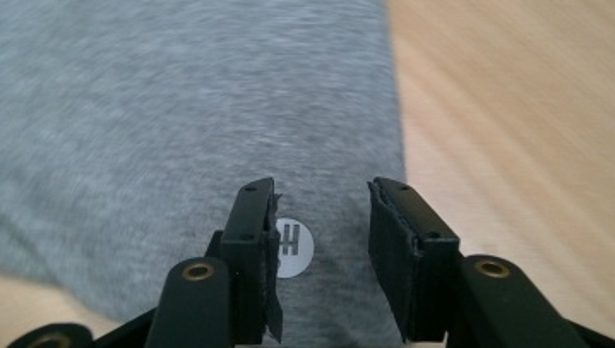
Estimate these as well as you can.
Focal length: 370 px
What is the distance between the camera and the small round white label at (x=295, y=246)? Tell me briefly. 4.7 in.
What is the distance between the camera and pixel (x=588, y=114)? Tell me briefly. 5.5 in.
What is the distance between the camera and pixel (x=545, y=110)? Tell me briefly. 5.4 in.
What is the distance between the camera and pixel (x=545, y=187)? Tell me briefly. 5.0 in.
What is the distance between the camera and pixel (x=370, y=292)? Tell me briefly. 4.6 in.
